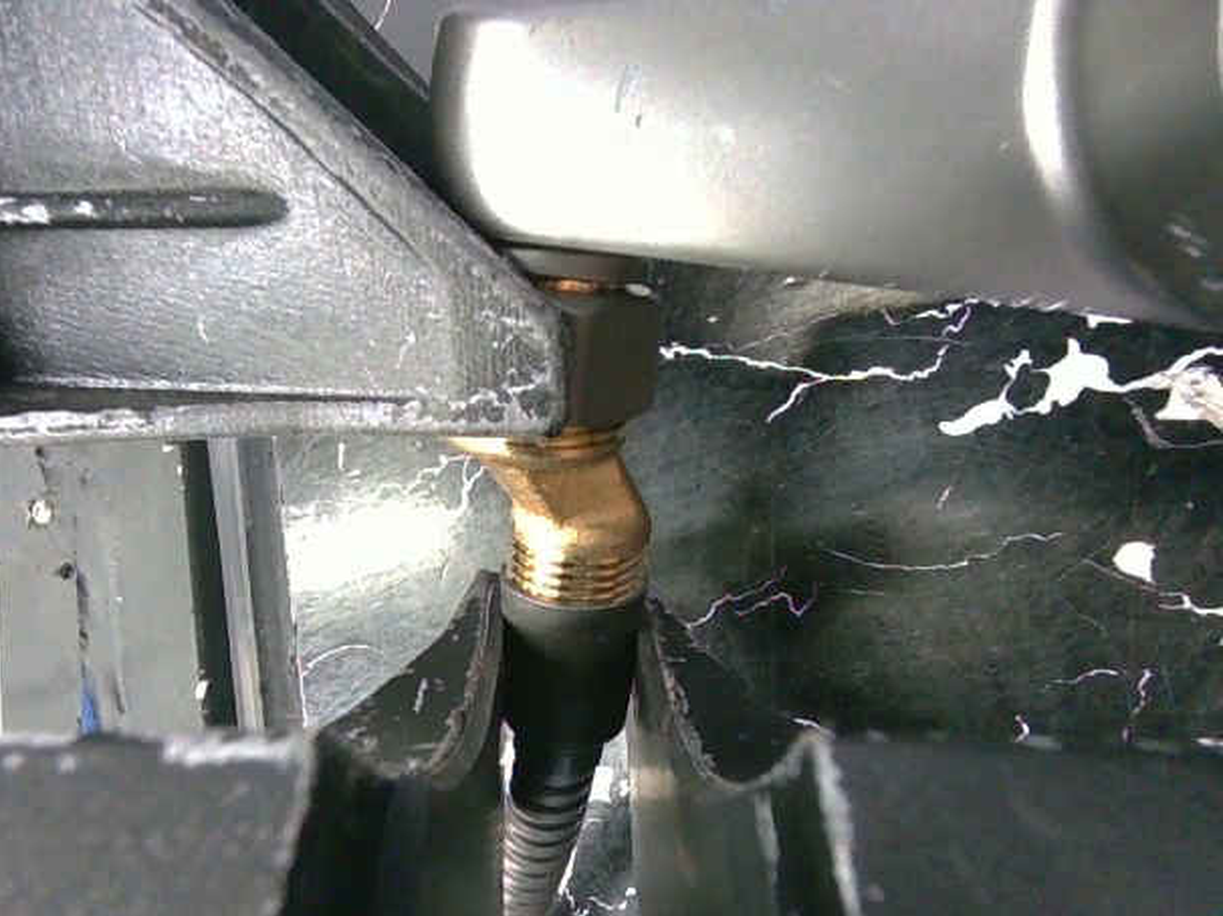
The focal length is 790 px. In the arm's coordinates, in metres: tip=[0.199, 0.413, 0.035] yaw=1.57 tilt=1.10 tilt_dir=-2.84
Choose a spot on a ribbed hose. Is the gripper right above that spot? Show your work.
Ribbed hose: at (547, 797)
Where the gripper would land: (629, 597)
Gap right in the picture ≈ 0.007 m, ignoring height (the point only appears left of the landing spot because of the viewpoint)
Gap up in the picture ≈ -0.032 m
Picture right, in the arm's axes = (cos(yaw), sin(yaw)) = (cos(1.57), sin(1.57)) = (0.001, 1.000)
Picture up, in the arm's axes = (-sin(yaw), cos(yaw)) = (-1.000, 0.001)
Move = gap right × picture right + gap up × picture up = 0.007 × (0.001, 1.000) + (-0.032) × (-1.000, 0.001) = (0.032, 0.007) m
Target = tip + move = (0.199, 0.413) + (0.032, 0.007) = (0.231, 0.420) m
Length of the move = √(0.032² + 0.007²) = 0.033 m
Lined up (within 0.02 m)? 0.033 ≥ 0.02, so no
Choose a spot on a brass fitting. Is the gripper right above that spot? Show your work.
Brass fitting: at (580, 515)
Where the gripper would land: (629, 597)
Gap right in the picture ≈ 0.026 m, ignoring height (the point only appears left of the landing spot because of the viewpoint)
Gap up in the picture ≈ 0.010 m
Picture right, in the arm's axes = (cos(yaw), sin(yaw)) = (cos(1.57), sin(1.57)) = (0.001, 1.000)
Picture up, in the arm's axes = (-sin(yaw), cos(yaw)) = (-1.000, 0.001)
Move = gap right × picture right + gap up × picture up = 0.026 × (0.001, 1.000) + 0.010 × (-1.000, 0.001) = (-0.010, 0.026) m
Target = tip + move = (0.199, 0.413) + (-0.010, 0.026) = (0.189, 0.439) m
Length of the move = √((-0.010)² + 0.026²) = 0.028 m
Lined up (within 0.02 m)? 0.028 ≥ 0.02, so no
